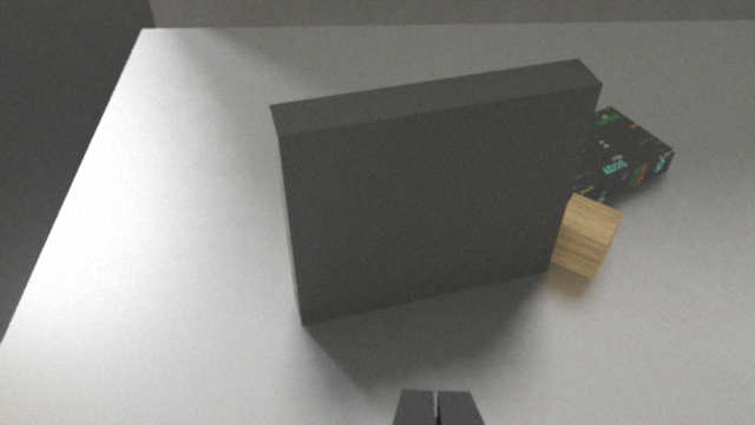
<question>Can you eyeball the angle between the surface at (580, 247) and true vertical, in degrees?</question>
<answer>0</answer>
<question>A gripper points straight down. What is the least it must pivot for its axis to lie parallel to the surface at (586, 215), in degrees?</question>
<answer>90</answer>
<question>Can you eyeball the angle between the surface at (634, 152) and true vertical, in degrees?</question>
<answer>90</answer>
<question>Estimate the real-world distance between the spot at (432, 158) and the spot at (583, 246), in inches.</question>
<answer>6.8</answer>
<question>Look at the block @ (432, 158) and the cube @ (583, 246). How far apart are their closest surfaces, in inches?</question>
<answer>0.2</answer>
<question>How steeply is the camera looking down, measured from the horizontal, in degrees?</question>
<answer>44</answer>
